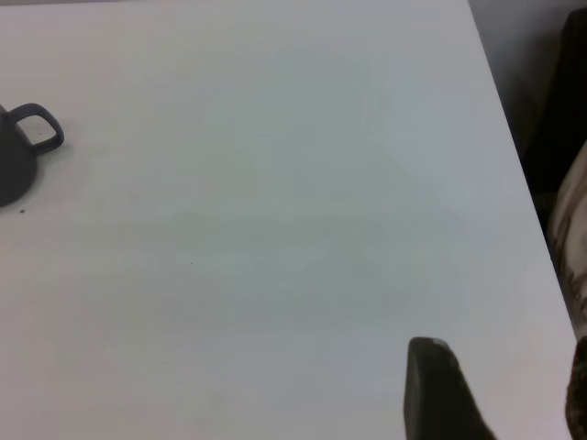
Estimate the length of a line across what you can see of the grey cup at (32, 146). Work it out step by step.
Physical size ≈ 8.3 cm
Opposite edges: (32, 104), (32, 186)
Size in the image = 186 − 104 = 82 px
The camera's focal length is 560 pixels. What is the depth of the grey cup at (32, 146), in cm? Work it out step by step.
Depth = focal length × physical size ÷ size in the image = 560 × 8.3 ÷ 82 = 56.7 cm
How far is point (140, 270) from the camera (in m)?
0.523
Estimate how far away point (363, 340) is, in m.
0.483
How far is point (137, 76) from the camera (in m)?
0.653
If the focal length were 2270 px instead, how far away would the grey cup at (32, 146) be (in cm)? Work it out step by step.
Depth = focal length × physical size ÷ size in the image = 2270 × 8.3 ÷ 82 = 229.8 cm
